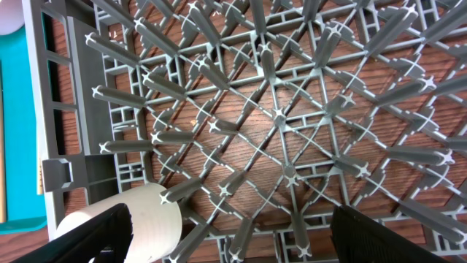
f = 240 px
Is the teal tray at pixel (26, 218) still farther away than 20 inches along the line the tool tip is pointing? no
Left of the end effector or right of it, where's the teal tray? left
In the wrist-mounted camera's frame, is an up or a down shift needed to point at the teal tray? down
